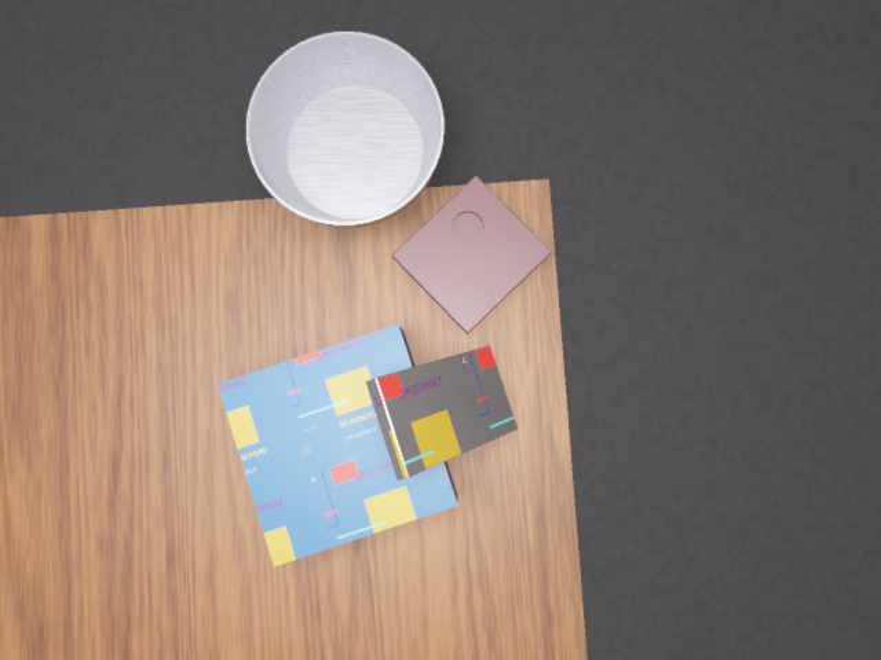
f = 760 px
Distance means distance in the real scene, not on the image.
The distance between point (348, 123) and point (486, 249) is 11.0 centimeters.
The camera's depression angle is 86 degrees.
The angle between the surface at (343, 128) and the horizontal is 0 degrees.
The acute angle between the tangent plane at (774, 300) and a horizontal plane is 0 degrees.
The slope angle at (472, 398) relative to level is 48 degrees.
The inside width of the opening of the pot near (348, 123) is 10.1 centimeters.
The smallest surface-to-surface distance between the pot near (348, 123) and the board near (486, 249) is 1.5 centimeters.
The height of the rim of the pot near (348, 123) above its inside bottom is 4.2 centimeters.
